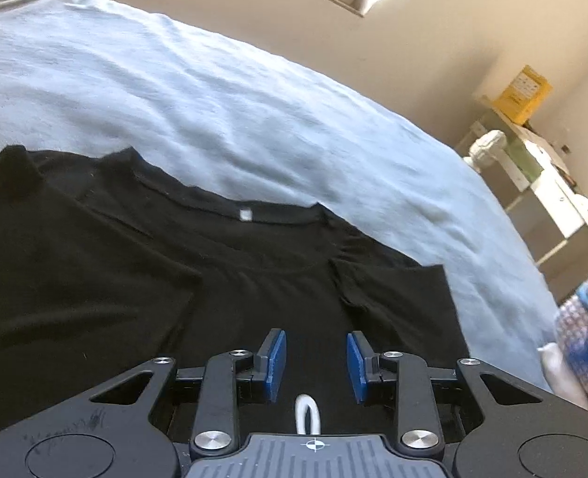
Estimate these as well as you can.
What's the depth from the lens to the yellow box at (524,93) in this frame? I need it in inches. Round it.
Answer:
The depth is 46 in.
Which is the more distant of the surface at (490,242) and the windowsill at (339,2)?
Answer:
The windowsill at (339,2) is more distant.
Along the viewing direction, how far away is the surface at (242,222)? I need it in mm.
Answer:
It's about 282 mm away.
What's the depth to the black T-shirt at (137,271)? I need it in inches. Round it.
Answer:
I'd say 8 in.
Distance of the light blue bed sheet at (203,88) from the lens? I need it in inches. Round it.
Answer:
The depth is 16 in.
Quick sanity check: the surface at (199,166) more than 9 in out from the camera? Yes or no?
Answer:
Yes.
